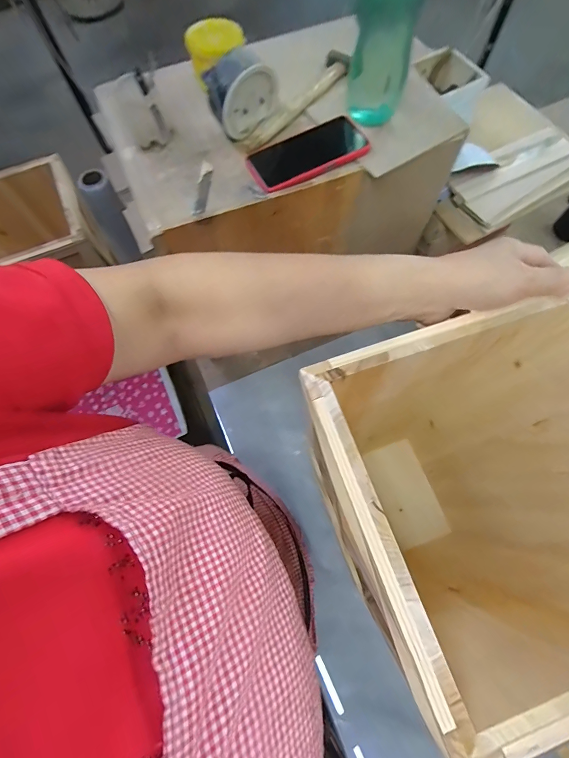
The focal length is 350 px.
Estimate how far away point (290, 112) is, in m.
0.51
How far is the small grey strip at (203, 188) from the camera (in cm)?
49.2
